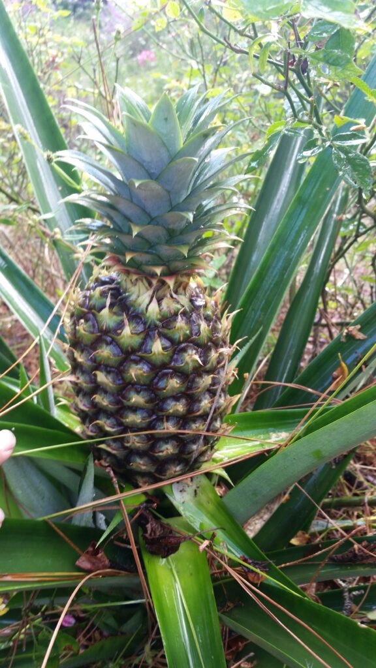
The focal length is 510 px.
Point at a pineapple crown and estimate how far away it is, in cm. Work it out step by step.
Pixel: (157, 182)
Edges: (161, 96), (162, 275)
Apparent span = √((162 − 161)² + (275 − 96)²) = 179 px
Actual span ≈ 12.8 cm
Depth = focal length × actual span / apparent span = 510 × 12.8 / 179 = 36.5 cm
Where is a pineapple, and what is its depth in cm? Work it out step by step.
Pixel: (152, 288)
Edges: (146, 483), (162, 96)
Apparent span = √((162 − 146)² + (483 − 96)²) = 387 px
Actual span ≈ 27.9 cm
Depth = focal length × actual span / apparent span = 510 × 27.9 / 387 = 36.8 cm
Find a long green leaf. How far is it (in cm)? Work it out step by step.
Pixel: (302, 308)
Edges: (266, 407), (341, 188)
Apparent span = √((341 − 266)² + (407 − 188)²) = 231 px
Actual span ≈ 22.8 cm
Depth = focal length × actual span / apparent span = 510 × 22.8 / 231 = 50.3 cm
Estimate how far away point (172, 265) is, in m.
0.373
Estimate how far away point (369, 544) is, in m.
0.375
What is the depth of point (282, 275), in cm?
46.2
